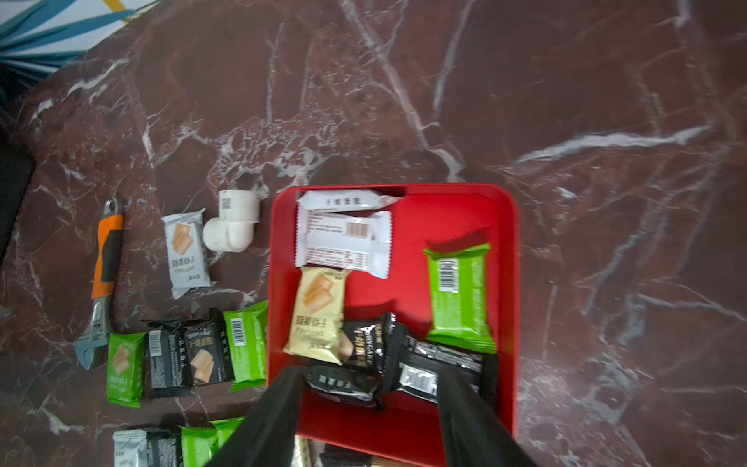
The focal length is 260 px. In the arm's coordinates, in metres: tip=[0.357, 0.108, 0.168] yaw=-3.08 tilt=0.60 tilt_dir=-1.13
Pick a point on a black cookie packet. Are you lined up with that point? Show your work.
Black cookie packet: pixel (338, 383)
Where the gripper would land if lowered straight down: (409, 305)
Gap right in the image ≈ -0.057 m
Gap up in the image ≈ -0.058 m
Image right, in the arm's axes = (cos(yaw), sin(yaw)) = (cos(-3.08), sin(-3.08)) = (-0.998, -0.062)
Image up, in the arm's axes = (-sin(yaw), cos(yaw)) = (0.062, -0.998)
Move = gap right * image right + gap up * image up = -0.057 * (-0.998, -0.062) + (-0.058) * (0.062, -0.998) = (0.053, 0.061) m
Goal = tip + move = (0.357, 0.108) + (0.053, 0.061) = (0.410, 0.169) m
Length of the move = sqrt(0.053^2 + 0.061^2) = 0.081 m
Lined up (within 0.02 m)? 0.081 >= 0.02, so no
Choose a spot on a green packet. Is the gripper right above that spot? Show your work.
Green packet: pixel (457, 268)
Where the gripper would land if lowered straight down: (409, 305)
Gap right in the image ≈ 0.041 m
Gap up in the image ≈ 0.033 m
Image right, in the arm's axes = (cos(yaw), sin(yaw)) = (cos(-3.08), sin(-3.08)) = (-0.998, -0.062)
Image up, in the arm's axes = (-sin(yaw), cos(yaw)) = (0.062, -0.998)
Move = gap right * image right + gap up * image up = 0.041 * (-0.998, -0.062) + 0.033 * (0.062, -0.998) = (-0.039, -0.035) m
Goal = tip + move = (0.357, 0.108) + (-0.039, -0.035) = (0.318, 0.073) m
Length of the move = sqrt((-0.039)^2 + (-0.035)^2) = 0.052 m
Lined up (within 0.02 m)? 0.052 >= 0.02, so no
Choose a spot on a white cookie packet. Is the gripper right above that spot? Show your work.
White cookie packet: pixel (183, 226)
Where the gripper would land if lowered straight down: (409, 305)
Gap right in the image ≈ -0.249 m
Gap up in the image ≈ 0.071 m
Image right, in the arm's axes = (cos(yaw), sin(yaw)) = (cos(-3.08), sin(-3.08)) = (-0.998, -0.062)
Image up, in the arm's axes = (-sin(yaw), cos(yaw)) = (0.062, -0.998)
Move = gap right * image right + gap up * image up = -0.249 * (-0.998, -0.062) + 0.071 * (0.062, -0.998) = (0.253, -0.055) m
Goal = tip + move = (0.357, 0.108) + (0.253, -0.055) = (0.610, 0.053) m
Length of the move = sqrt(0.253^2 + (-0.055)^2) = 0.259 m
Lined up (within 0.02 m)? 0.259 >= 0.02, so no
